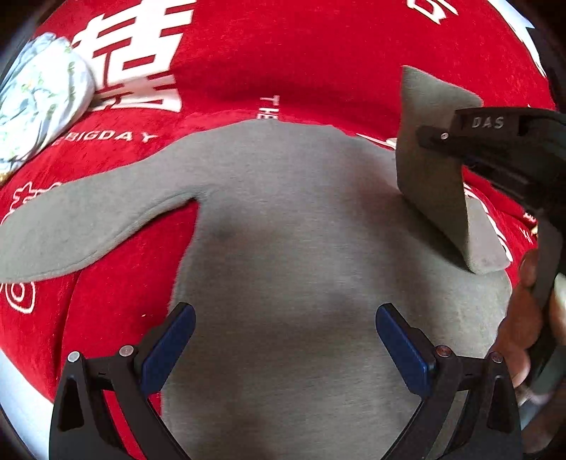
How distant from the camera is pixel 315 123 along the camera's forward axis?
0.338m

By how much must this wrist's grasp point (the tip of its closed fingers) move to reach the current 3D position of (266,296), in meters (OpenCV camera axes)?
(-0.012, 0.001, 0.011)

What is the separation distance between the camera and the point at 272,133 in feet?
0.833

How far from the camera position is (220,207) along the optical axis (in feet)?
0.536

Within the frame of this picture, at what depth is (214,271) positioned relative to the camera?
0.141m

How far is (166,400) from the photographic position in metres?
0.095

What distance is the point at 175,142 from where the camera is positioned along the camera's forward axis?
0.752 feet

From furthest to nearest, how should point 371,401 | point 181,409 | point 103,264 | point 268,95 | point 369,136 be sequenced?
point 369,136, point 268,95, point 103,264, point 371,401, point 181,409

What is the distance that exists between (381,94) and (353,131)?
0.095 meters

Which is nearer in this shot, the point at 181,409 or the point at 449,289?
the point at 181,409

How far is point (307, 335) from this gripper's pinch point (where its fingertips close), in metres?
0.030

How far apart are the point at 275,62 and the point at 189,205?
0.854ft

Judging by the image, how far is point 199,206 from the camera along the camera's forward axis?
16.8cm

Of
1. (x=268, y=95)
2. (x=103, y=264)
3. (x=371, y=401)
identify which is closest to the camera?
(x=371, y=401)

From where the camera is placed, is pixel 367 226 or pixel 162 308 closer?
pixel 162 308

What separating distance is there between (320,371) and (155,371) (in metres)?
0.102

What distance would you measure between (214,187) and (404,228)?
7.47 inches

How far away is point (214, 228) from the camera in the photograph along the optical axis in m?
0.155

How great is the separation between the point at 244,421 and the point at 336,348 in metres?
0.079

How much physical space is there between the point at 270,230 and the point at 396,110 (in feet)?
1.048

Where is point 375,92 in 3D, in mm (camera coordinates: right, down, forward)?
(146, -242, 270)

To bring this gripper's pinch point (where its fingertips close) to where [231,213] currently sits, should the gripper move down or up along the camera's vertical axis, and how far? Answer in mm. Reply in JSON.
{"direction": "up", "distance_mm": 56}

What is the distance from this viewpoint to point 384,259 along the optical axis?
176mm

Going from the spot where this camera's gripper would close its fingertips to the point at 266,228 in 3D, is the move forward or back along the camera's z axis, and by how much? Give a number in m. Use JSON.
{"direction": "forward", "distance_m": 0.036}

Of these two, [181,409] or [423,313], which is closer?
[181,409]

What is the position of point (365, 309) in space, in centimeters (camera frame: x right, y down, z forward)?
(6.0, 5.0, 14.9)

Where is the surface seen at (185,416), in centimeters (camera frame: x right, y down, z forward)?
(-6.3, 11.1, 9.4)
